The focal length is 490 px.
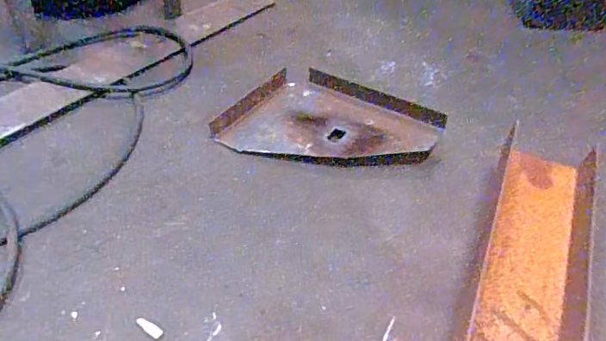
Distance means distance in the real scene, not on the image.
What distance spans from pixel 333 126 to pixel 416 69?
32.1 centimetres

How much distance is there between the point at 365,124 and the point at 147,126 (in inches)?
15.19

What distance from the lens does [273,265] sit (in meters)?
0.692

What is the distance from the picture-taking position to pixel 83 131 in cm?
84.4

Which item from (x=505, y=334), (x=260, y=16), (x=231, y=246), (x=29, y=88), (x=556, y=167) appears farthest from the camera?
(x=260, y=16)

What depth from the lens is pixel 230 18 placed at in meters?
1.114

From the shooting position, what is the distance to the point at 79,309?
2.024 ft

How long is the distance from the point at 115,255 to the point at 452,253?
479 mm

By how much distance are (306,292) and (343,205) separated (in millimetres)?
166

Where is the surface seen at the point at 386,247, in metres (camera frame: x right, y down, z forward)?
(0.124, 0.114, 0.719)

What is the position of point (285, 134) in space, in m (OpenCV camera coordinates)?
(-0.031, -0.062, 0.848)

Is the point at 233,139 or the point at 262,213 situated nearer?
the point at 262,213

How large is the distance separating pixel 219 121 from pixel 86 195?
0.816 feet

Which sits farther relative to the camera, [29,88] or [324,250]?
[29,88]

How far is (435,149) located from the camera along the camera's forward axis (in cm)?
84.2

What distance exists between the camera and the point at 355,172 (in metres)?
0.812

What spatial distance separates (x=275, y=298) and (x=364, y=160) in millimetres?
286

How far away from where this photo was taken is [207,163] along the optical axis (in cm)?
80.4

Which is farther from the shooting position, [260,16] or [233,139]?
[260,16]

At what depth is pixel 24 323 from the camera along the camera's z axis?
0.603 m

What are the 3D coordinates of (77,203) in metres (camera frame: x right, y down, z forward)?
(-0.342, 0.050, 0.737)

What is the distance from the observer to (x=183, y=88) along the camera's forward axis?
0.922m

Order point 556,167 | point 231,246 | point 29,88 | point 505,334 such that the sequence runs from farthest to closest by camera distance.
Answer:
point 29,88 > point 556,167 > point 231,246 > point 505,334
